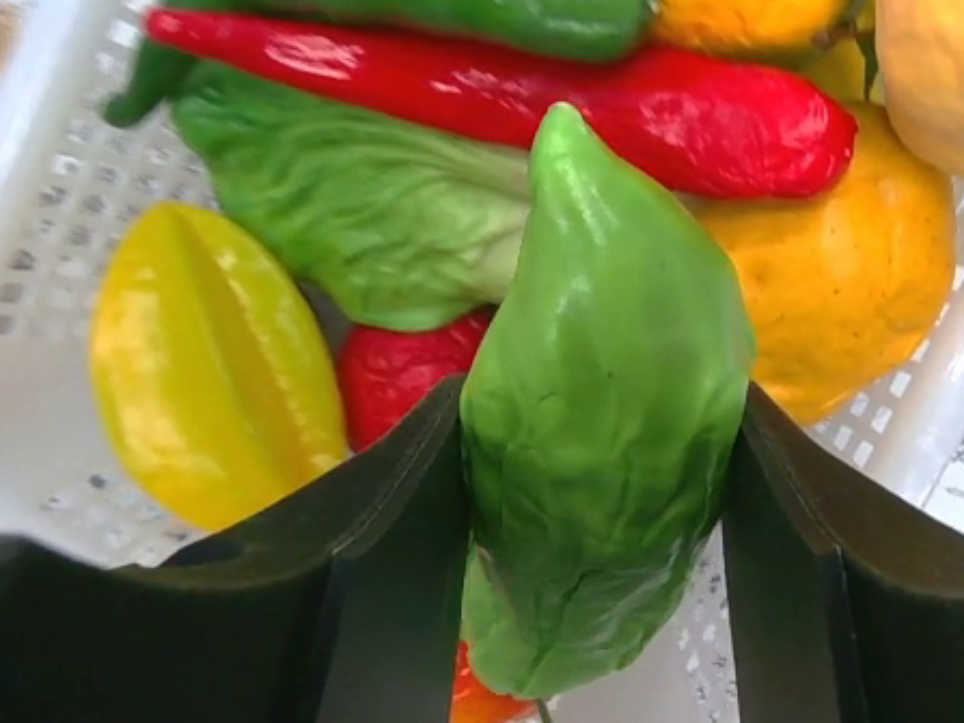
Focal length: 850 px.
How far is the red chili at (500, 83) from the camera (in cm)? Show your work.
Real span ≈ 16.0 cm
Edges: (149, 13), (851, 154)
Apparent span = √((851 − 149)² + (154 − 13)²) = 716 px
Distance = focal length × real span / apparent span = 850 × 16.0 / 716 = 19.0 cm
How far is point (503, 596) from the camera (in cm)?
13.5
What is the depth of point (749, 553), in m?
0.12
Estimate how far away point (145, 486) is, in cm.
22.7
